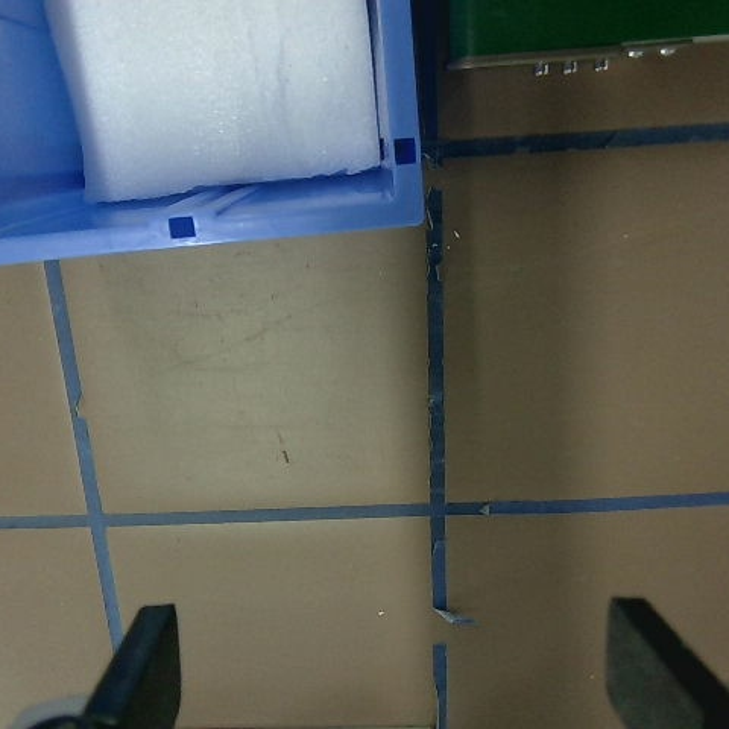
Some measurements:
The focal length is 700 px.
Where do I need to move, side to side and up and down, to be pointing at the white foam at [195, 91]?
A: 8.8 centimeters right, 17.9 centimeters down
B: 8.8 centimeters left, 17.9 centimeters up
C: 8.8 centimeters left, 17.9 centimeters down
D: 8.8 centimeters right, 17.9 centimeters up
B: 8.8 centimeters left, 17.9 centimeters up
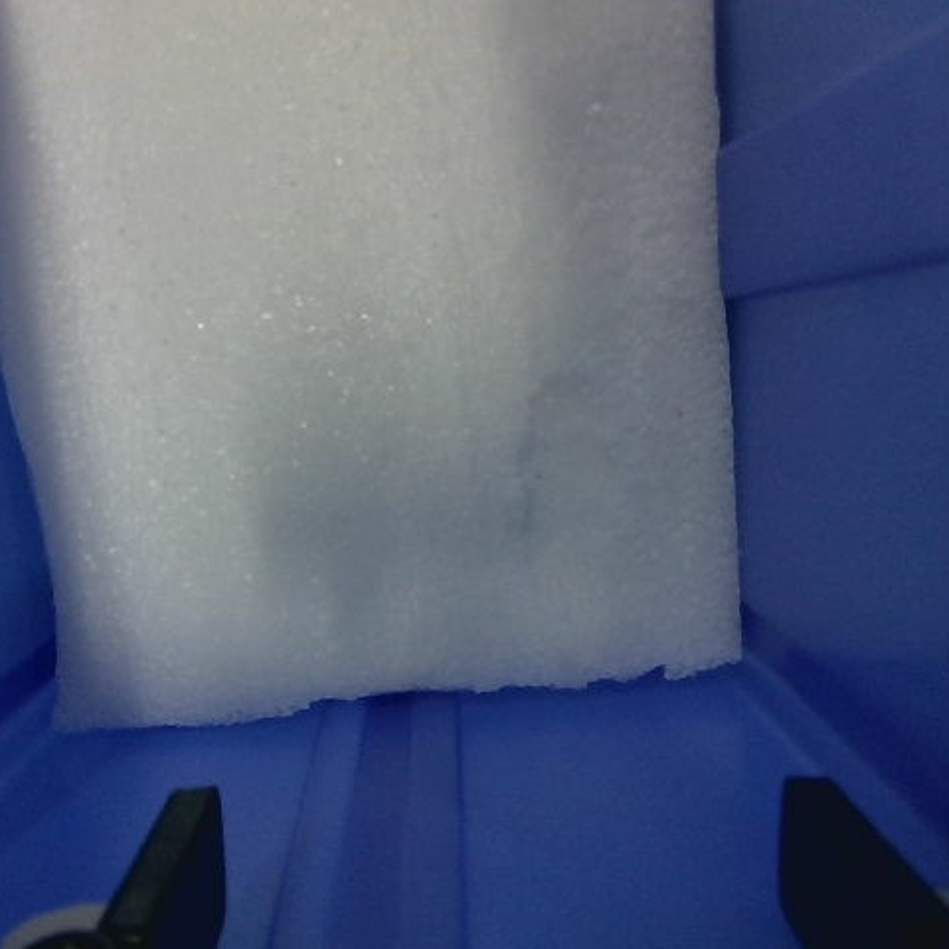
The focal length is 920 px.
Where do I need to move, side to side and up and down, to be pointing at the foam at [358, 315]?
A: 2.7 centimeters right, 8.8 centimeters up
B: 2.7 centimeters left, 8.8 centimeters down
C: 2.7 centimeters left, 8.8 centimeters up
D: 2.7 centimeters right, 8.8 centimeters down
C: 2.7 centimeters left, 8.8 centimeters up
